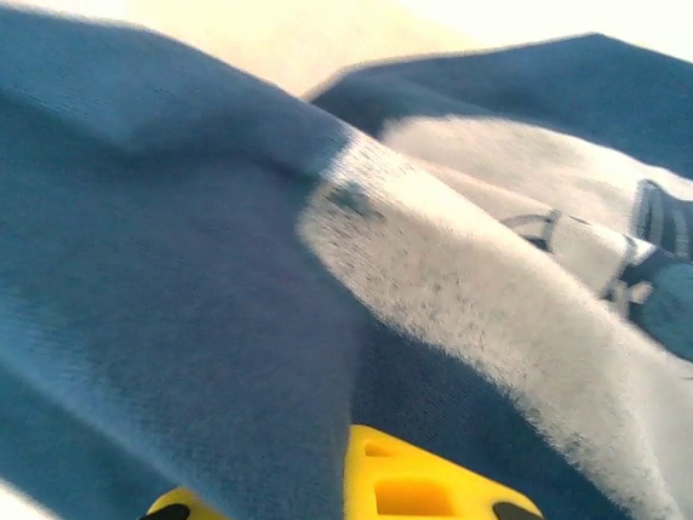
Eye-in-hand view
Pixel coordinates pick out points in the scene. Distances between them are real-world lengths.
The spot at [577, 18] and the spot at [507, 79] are 4.5 cm apart.
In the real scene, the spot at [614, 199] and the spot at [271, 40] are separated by 18.6 cm, point to point.
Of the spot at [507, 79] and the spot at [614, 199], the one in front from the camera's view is the spot at [614, 199].
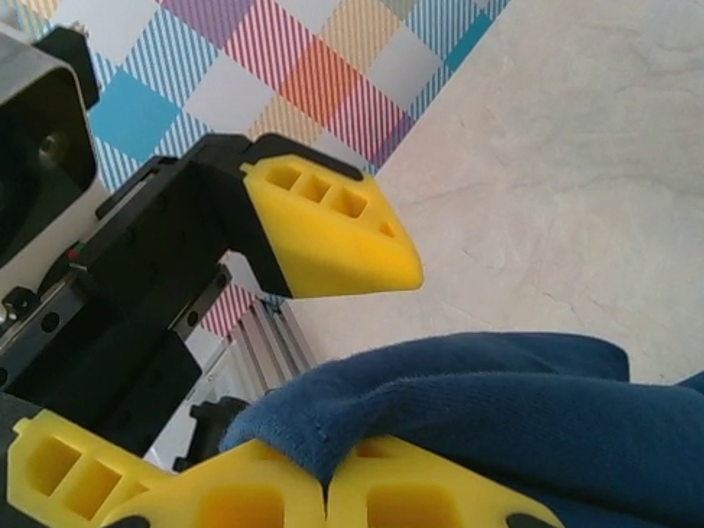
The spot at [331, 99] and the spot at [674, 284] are 48.9 cm apart.
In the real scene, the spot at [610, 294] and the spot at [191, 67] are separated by 52.3 cm, point to point.
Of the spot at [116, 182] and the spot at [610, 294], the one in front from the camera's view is the spot at [610, 294].
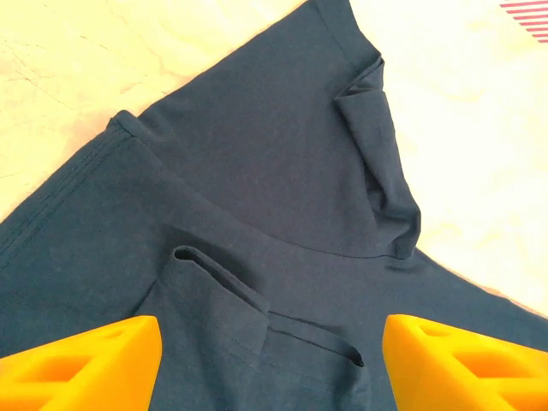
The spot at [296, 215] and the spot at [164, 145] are 9.3 cm apart.
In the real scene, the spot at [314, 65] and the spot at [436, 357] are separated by 22.4 cm, point to point.
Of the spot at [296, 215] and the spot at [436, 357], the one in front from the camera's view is the spot at [436, 357].
